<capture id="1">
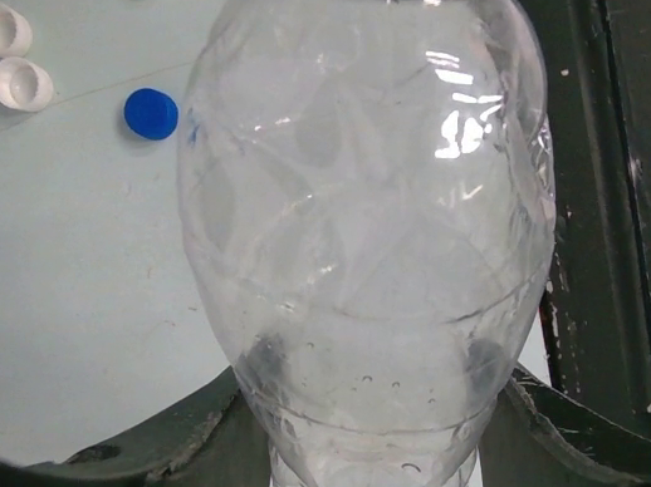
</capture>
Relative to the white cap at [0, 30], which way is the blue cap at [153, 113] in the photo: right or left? right
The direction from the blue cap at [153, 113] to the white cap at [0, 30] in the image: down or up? up
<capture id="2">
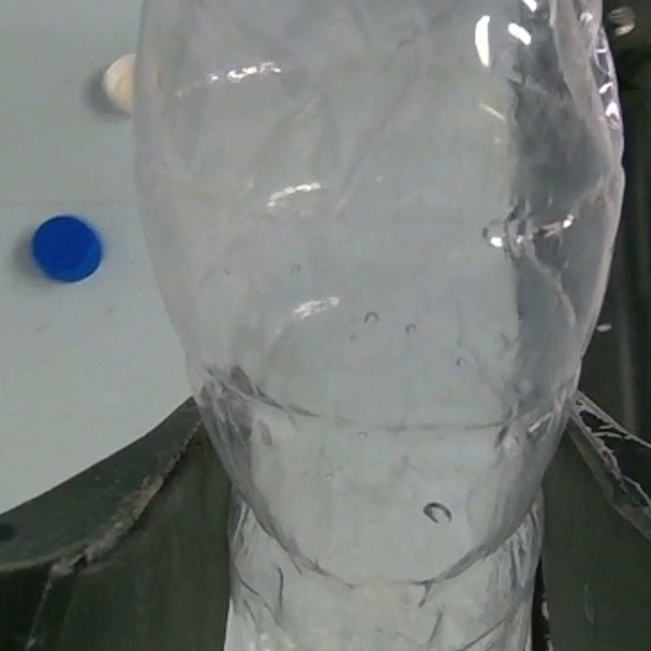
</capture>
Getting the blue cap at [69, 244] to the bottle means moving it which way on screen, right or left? right
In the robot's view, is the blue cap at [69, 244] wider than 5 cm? no
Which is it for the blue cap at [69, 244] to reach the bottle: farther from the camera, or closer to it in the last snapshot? closer
